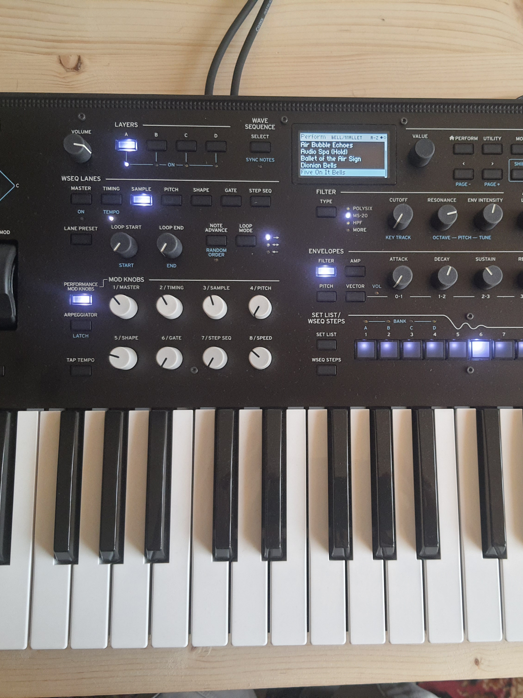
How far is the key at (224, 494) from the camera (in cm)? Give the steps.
Edge pixels: (225, 408), (224, 561)
Physical size ~ 9.3 cm
Apparent size = sqrt((225 - 224)**2 + (561 - 408)**2) = 153 px
Focal length ~ 700 px
Depth = focal length * physical size / apparent size = 700 * 9.3 / 153 = 42.5 cm
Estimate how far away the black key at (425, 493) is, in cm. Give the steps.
Edge pixels: (422, 408), (428, 559)
Physical size ~ 9.3 cm
Apparent size = sqrt((428 - 422)**2 + (559 - 408)**2) = 151 px
Depth = focal length * physical size / apparent size = 700 * 9.3 / 151 = 43.1 cm
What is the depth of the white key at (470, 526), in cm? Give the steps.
Edge pixels: (473, 409), (485, 642)
Physical size ~ 14.6 cm
Apparent size = sqrt((485 - 473)**2 + (642 - 409)**2) = 233 px
Depth = focal length * physical size / apparent size = 700 * 14.6 / 233 = 43.9 cm
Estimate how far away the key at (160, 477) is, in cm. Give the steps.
Edge pixels: (160, 410), (156, 562)
Physical size ~ 9.3 cm
Apparent size = sqrt((160 - 156)**2 + (562 - 410)**2) = 152 px
Depth = focal length * physical size / apparent size = 700 * 9.3 / 152 = 42.8 cm
